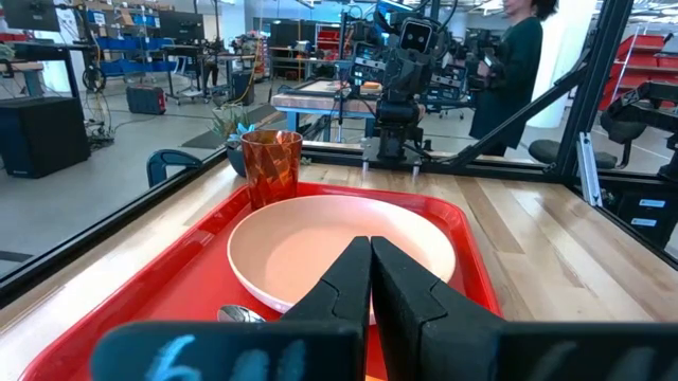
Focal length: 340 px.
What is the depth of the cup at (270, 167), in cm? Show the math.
True size ≈ 7.9 cm
Opposite edges: (246, 171), (299, 163)
Apparent size = √((299 - 246)² + (171 - 163)²) = 54 px
Distance = focal length · true size / apparent size = 340 · 7.9 / 54 = 49.7 cm
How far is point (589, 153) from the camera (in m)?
0.661
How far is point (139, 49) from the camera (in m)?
4.731
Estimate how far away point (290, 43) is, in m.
4.995
